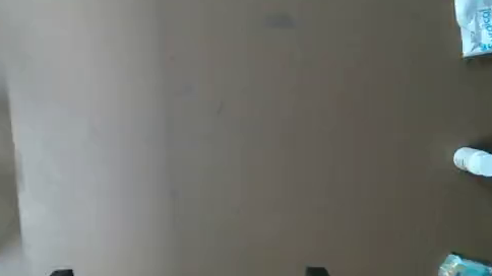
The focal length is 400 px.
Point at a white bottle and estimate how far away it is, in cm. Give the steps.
Position in the image: (477, 161)
Edge pixels: (474, 175), (480, 150)
Span in the image = √((480 - 474)² + (175 - 150)²) = 26 px
Physical span ≈ 3.4 cm
Depth = focal length · physical span / span in the image = 400 · 3.4 / 26 = 52.3 cm
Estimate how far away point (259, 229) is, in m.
0.594
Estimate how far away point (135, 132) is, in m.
0.584
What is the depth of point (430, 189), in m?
0.577
